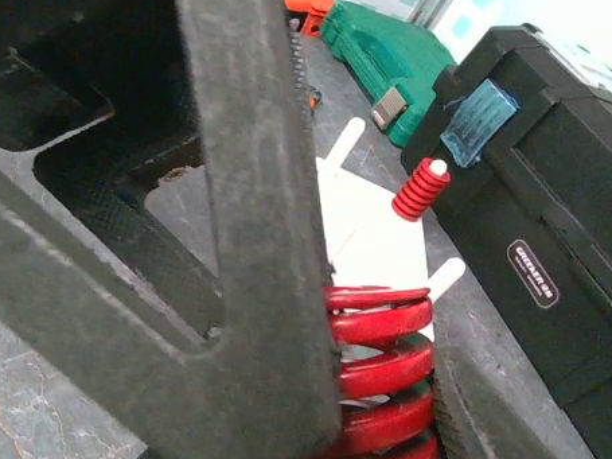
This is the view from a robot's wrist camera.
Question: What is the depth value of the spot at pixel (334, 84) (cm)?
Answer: Close to 62.1 centimetres.

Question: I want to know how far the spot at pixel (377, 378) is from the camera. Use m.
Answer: Estimated at 0.075 metres.

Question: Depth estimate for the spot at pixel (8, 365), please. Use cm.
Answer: Approximately 25.4 centimetres.

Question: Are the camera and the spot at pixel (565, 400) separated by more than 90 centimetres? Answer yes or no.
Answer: No.

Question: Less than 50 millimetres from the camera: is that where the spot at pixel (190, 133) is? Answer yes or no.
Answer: No.

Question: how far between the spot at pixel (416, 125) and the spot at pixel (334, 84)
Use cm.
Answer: Straight line: 12.5 centimetres.

